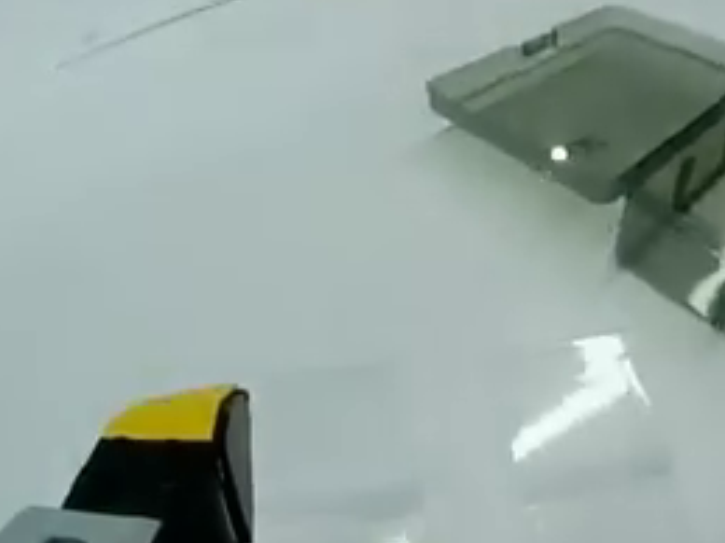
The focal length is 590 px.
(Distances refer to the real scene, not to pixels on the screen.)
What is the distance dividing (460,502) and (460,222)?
0.13m

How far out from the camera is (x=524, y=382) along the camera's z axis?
20.5 centimetres

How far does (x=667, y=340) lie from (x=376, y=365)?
111 millimetres

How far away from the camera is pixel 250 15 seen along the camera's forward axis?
1.373ft

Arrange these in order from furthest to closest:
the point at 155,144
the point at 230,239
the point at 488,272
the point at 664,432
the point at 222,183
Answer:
the point at 155,144
the point at 222,183
the point at 230,239
the point at 488,272
the point at 664,432

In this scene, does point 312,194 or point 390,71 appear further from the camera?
point 390,71

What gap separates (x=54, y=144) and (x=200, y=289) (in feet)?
0.56

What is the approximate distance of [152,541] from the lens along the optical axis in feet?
0.25

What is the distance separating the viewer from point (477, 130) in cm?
26.2

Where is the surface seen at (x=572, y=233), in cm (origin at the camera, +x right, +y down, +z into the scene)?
(9.1, -1.6, 24.6)

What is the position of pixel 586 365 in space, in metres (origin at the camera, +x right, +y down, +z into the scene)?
(0.079, 0.037, 0.205)

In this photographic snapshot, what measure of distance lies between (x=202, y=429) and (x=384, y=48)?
321 millimetres

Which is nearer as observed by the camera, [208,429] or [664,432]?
[208,429]

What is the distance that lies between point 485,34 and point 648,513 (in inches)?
12.51

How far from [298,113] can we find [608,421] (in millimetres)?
231

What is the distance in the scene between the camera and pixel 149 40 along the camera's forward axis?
0.41 meters

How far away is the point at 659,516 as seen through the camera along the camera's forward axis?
0.16 m

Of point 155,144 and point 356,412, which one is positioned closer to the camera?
point 356,412

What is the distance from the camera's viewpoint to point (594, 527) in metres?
0.17

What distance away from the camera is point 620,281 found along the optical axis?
226mm

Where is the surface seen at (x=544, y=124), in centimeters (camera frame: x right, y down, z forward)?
(8.4, -6.8, 25.7)

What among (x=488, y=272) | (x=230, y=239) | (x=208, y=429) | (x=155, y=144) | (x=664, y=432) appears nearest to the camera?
(x=208, y=429)

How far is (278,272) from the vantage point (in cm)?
25.2
